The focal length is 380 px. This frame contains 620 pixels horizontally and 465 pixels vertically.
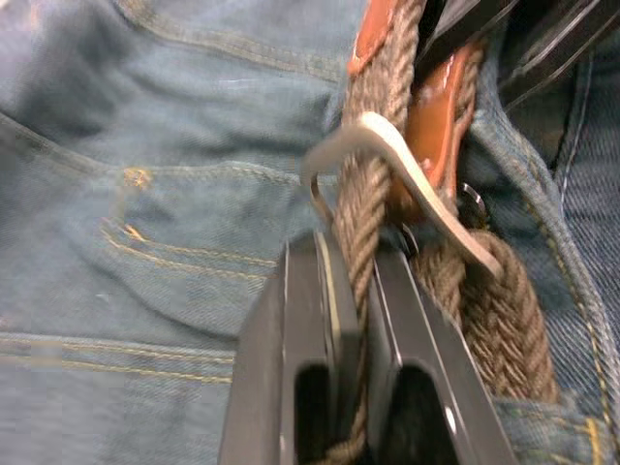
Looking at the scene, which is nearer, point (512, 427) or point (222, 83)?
point (512, 427)

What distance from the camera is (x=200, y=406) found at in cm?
11.4

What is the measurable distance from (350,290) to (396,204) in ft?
0.070

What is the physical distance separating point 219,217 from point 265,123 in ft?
0.162

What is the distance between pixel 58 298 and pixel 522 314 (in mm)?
166

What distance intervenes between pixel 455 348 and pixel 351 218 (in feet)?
0.101

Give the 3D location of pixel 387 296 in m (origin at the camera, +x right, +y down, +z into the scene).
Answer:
(0.013, 0.012, 0.066)

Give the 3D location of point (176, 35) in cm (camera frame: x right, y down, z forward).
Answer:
(-7.6, -11.1, 21.8)

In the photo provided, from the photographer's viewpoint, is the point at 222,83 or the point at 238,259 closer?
the point at 238,259

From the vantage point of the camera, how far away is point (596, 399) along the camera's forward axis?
8.1cm

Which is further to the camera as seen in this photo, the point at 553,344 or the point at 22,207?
the point at 22,207

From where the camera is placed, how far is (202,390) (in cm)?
11.6

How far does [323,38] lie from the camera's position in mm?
183

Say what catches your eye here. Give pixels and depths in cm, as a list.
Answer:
- silver buckle [407, 169]: 6.8 cm

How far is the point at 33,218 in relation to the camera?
0.590 ft

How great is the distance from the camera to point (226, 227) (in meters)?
0.139

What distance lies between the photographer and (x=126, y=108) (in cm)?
20.2

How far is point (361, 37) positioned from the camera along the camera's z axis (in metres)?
0.097
